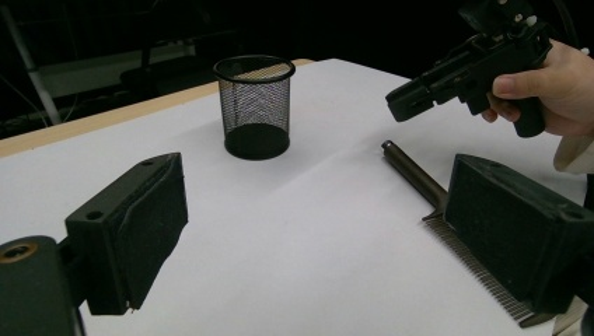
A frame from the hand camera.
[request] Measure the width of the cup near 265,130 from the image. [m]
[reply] 0.075 m
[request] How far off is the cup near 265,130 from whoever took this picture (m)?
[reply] 0.345 m
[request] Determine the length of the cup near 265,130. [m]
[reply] 0.127 m
